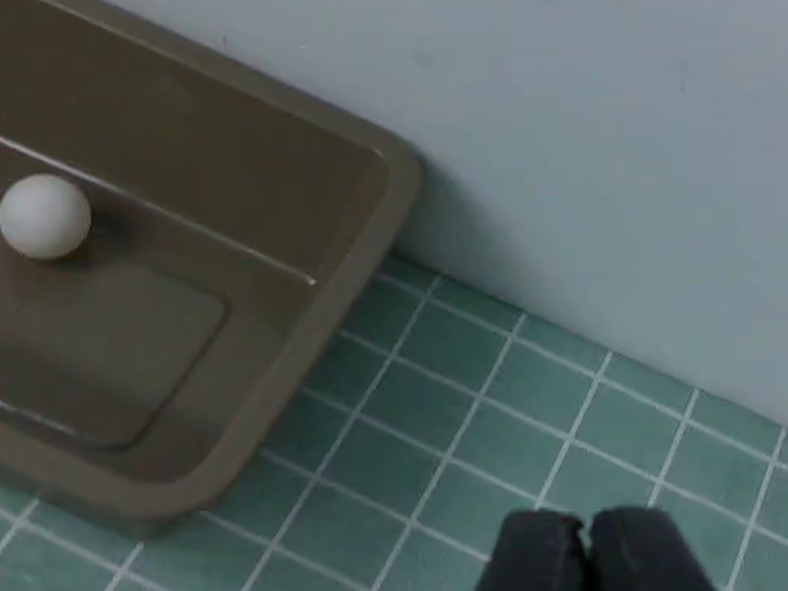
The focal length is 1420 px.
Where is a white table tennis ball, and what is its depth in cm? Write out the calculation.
Position in the image: (46, 211)
Opposite edges: (44, 175), (44, 258)
Span in the image = 258 - 175 = 83 px
Real span ~ 3.9 cm
Depth = focal length * real span / span in the image = 1420 * 3.9 / 83 = 66.7 cm
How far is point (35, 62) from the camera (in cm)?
69.2
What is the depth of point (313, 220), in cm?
69.8
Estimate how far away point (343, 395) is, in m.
0.684
